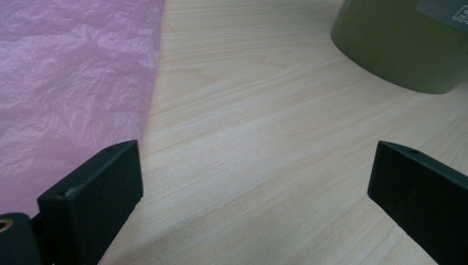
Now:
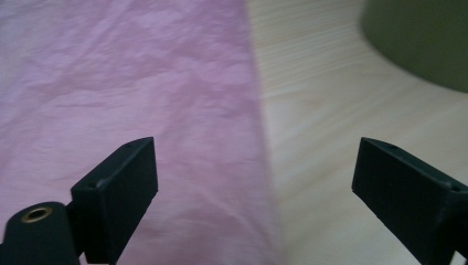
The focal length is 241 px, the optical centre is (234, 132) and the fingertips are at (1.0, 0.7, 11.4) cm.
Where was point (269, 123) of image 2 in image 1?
[161, 90]
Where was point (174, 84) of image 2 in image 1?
[66, 45]
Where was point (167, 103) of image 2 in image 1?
[53, 61]
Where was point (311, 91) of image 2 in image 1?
[211, 68]
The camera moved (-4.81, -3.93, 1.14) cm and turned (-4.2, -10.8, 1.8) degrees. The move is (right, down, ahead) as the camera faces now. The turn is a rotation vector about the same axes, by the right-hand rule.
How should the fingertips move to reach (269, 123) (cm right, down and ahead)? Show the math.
In image 1: (161, 90)
Lens distortion: small
Without the rotation = (161, 90) rotated by (4.2, 10.8, -1.8) degrees = (206, 75)
Parallax in x = 206 - 269 = -63 px
Pixels from centre = 206 - 234 = -28 px
Depth = (focal length × move right - pixels from centre × move ahead) / parallax = (241 × (-4.81) - (-28) × 1.14) / (-63) = (-1159.21 - (-31.92)) / (-63) = -1127.29 / (-63) = 17.9 cm
Right of the camera = (x - centre x) × depth / focal length = (269 - 234) × 17.9 / 241 = 2.6 cm
Down from the camera = (y - centre y) × depth / focal length = (123 - 132) × 17.9 / 241 = -0.7 cm
Offset = (right, down, depth) - fingertips = (2.6, -0.7, 17.9) - (1.0, 0.7, 11.4) = (1.6, -1.4, 6.5) cm
Between the fingers? no
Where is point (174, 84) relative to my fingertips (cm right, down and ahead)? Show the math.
In image 1: (66, 45)
Lens distortion: small
Without the rotation = (66, 45) rotated by (4.2, 10.8, -1.8) degrees = (120, 39)
Parallax in x = 120 - 174 = -54 px
Pixels from centre = 120 - 234 = -114 px
Depth = (focal length × move right - pixels from centre × move ahead) / parallax = (241 × (-4.81) - (-114) × 1.14) / (-54) = (-1159.21 - (-129.96)) / (-54) = -1029.25 / (-54) = 19.1 cm
Right of the camera = (x - centre x) × depth / focal length = (174 - 234) × 19.1 / 241 = -4.8 cm
Down from the camera = (y - centre y) × depth / focal length = (84 - 132) × 19.1 / 241 = -3.8 cm
Offset = (right, down, depth) - fingertips = (-4.8, -3.8, 19.1) - (1.0, 0.7, 11.4) = (-5.8, -4.5, 7.7) cm
Between the fingers? no
